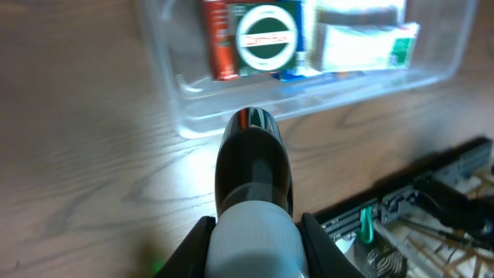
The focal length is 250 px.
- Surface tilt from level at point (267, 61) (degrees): 2
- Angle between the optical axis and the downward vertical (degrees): 30
